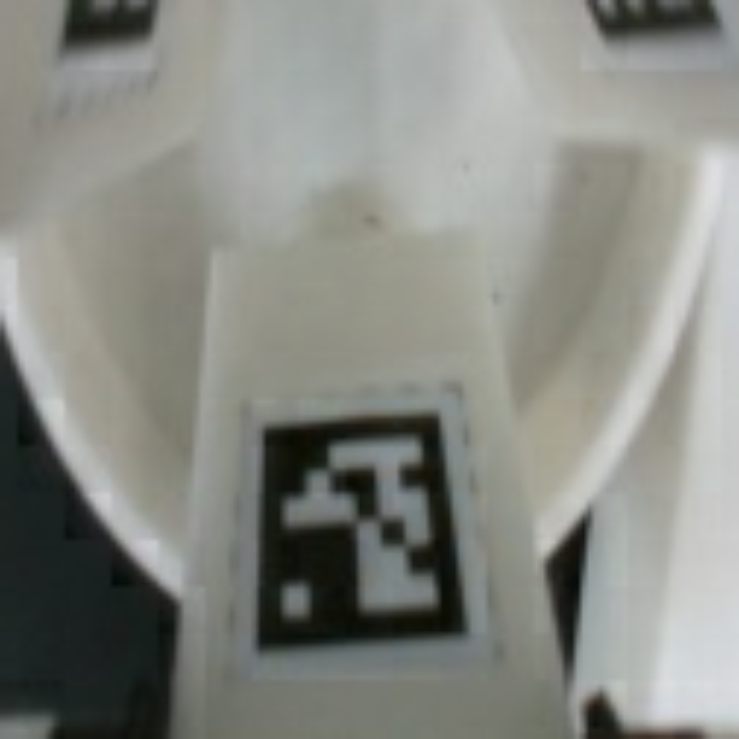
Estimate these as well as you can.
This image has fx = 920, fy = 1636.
- Need depth of the point at (648, 337) from the camera. Give it in mm. Answer in a sentence.
- In this image, the depth of the point at (648, 337) is roughly 136 mm.
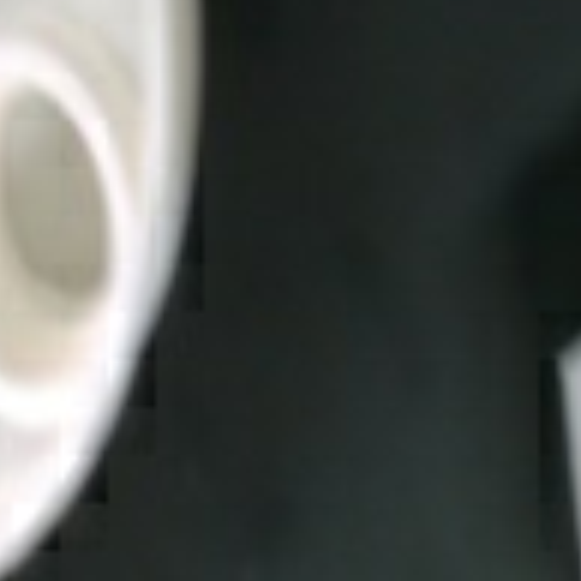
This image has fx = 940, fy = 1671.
- Need depth of the point at (128, 560) from the camera. Give it in mm. Answer in a sentence.
- In this image, the depth of the point at (128, 560) is roughly 180 mm.
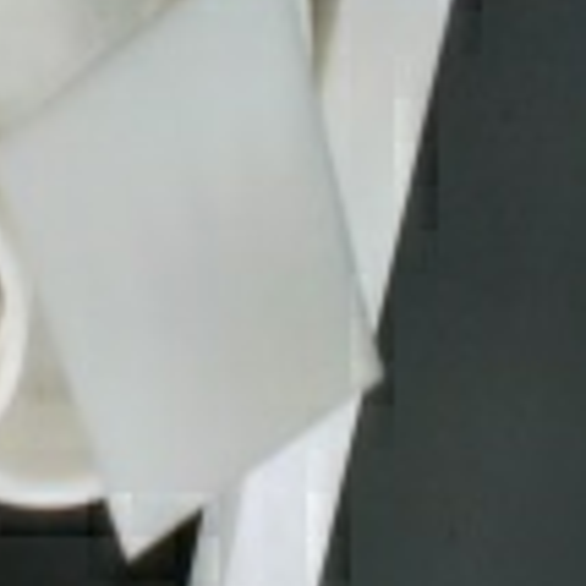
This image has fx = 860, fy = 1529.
- Need depth of the point at (8, 161) from the camera. Give it in mm. Answer in a sentence.
- In this image, the depth of the point at (8, 161) is roughly 95 mm.
